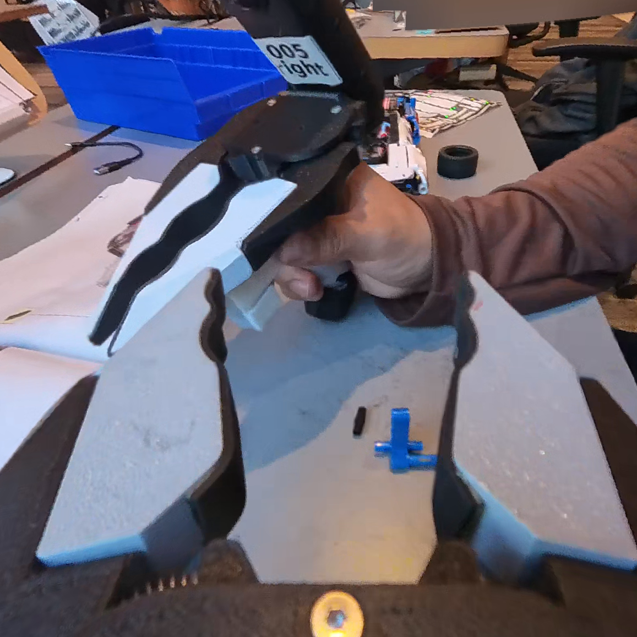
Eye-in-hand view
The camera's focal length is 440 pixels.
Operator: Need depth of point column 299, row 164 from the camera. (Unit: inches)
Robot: 8.0 inches
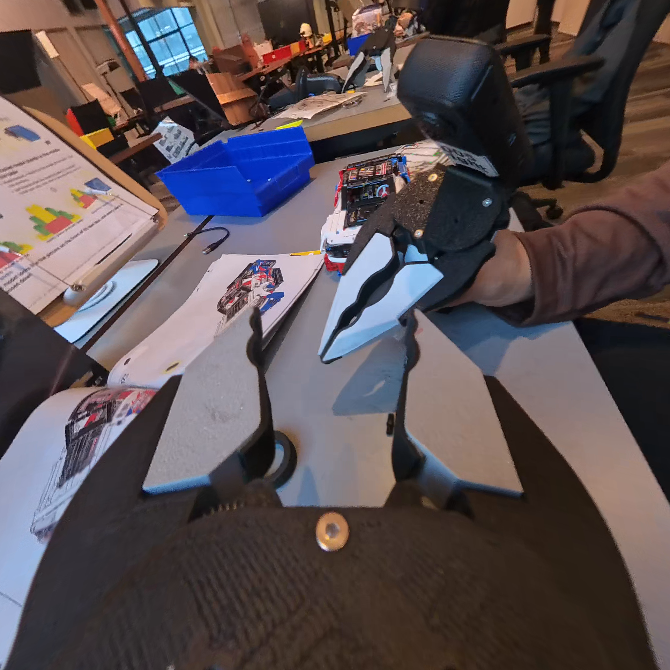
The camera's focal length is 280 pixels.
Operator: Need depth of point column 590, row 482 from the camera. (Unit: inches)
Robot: 6.7 inches
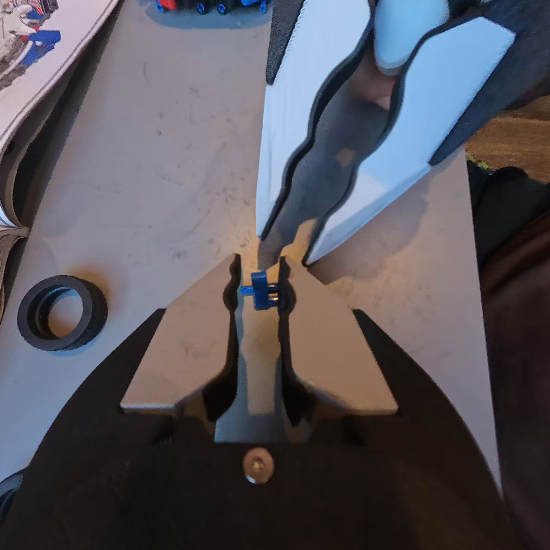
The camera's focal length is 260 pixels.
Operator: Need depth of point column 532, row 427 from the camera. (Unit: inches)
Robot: 6.9 inches
